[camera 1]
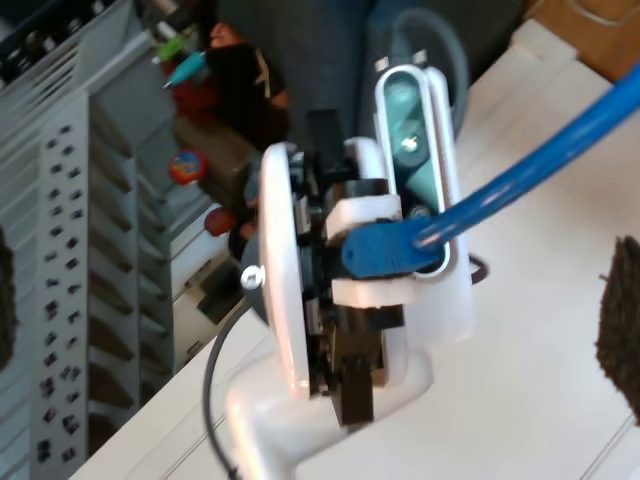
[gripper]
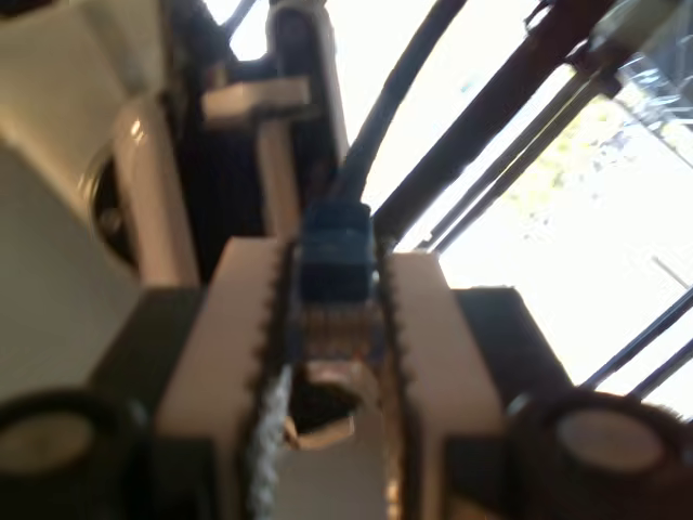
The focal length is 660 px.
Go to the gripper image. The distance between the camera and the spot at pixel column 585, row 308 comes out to 2.50 metres.
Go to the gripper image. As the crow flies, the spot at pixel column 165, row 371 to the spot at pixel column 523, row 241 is 2.59 metres.
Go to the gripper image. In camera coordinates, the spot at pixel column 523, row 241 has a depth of 2.56 metres.
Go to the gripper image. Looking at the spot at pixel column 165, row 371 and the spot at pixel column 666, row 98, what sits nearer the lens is the spot at pixel column 165, row 371.
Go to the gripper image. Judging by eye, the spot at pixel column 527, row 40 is 2.18 metres from the camera.
